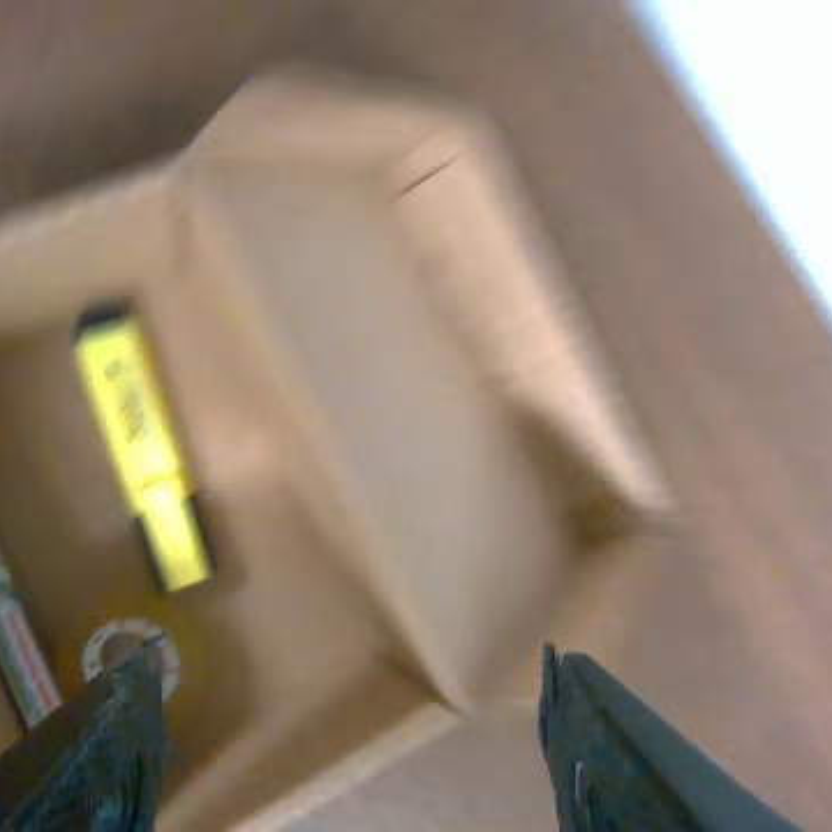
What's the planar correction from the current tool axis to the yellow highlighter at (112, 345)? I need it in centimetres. You'd move 10.0cm to the left and 2.9cm down.
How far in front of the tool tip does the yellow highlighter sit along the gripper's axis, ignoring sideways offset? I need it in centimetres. Estimated 21.1cm.
